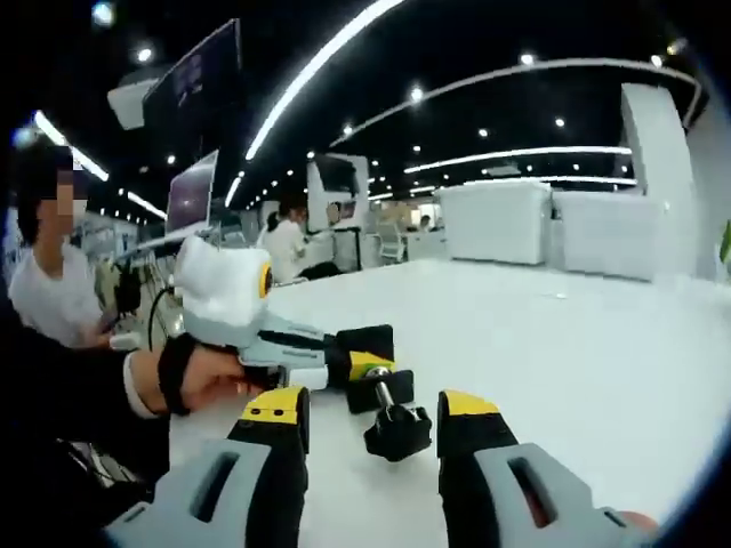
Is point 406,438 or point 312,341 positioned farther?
point 312,341

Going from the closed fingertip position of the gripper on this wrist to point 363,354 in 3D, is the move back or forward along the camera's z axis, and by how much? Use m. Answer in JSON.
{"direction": "forward", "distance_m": 0.069}

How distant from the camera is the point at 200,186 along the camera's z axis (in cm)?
56.4

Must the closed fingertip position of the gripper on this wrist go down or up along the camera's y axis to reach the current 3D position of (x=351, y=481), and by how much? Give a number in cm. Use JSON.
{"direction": "down", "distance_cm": 6.5}

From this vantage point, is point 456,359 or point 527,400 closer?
point 527,400

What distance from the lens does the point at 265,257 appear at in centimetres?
17.2

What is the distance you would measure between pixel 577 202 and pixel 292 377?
0.76 metres

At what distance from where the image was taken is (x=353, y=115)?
134.32 inches

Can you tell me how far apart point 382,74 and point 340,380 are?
3.46m

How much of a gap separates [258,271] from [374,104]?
394.6cm

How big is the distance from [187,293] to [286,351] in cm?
8.7

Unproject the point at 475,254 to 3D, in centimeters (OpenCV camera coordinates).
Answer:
(36.4, -7.6, 82.5)

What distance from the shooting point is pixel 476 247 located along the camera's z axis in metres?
0.81

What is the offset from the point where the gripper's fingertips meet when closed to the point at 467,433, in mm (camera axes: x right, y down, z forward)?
(21, 0, -61)

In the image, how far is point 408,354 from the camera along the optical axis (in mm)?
252

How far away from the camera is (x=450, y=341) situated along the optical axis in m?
0.27

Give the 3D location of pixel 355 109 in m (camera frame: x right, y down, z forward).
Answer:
(-0.326, -2.678, 3.212)

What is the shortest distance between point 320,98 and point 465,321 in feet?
12.51

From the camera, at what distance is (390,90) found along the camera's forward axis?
8.921ft

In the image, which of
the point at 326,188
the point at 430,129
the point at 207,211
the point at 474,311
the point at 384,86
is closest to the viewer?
the point at 474,311

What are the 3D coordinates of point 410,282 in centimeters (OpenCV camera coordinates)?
(8.5, 1.9, 59.0)

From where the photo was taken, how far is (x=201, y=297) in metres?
0.14

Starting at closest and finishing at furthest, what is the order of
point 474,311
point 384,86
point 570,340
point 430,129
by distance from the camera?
point 570,340 → point 474,311 → point 384,86 → point 430,129

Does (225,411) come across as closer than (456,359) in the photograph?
Yes

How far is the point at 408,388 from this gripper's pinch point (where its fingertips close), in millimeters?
48

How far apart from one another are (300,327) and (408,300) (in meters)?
0.26

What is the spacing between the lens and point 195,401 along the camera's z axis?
5.56 inches
